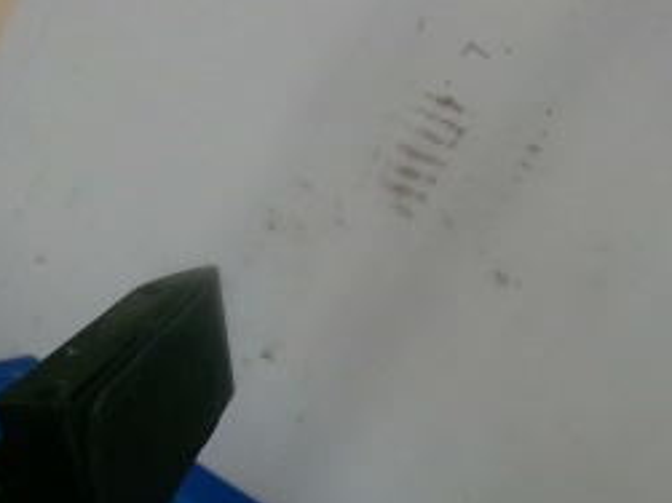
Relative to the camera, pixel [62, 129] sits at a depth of 0.384 meters.
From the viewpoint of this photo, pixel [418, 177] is 0.330 meters away.
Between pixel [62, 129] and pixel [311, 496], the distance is 0.268 meters.
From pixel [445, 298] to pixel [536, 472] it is 0.112 meters.
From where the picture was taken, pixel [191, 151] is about 0.364 meters away.
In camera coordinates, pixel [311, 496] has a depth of 0.345 meters.
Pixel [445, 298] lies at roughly 0.326 meters from the camera.
